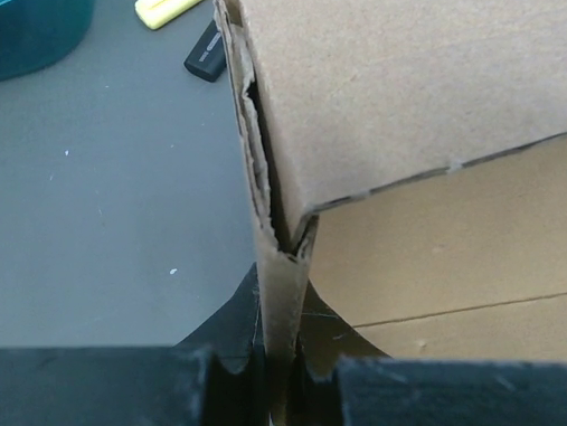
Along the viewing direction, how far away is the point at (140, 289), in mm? About 238 millimetres.
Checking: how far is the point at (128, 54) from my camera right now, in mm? About 293 millimetres.
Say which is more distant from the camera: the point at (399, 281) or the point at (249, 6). The point at (399, 281).
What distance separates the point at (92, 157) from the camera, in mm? About 268 millimetres.
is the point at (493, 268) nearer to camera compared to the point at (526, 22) No.
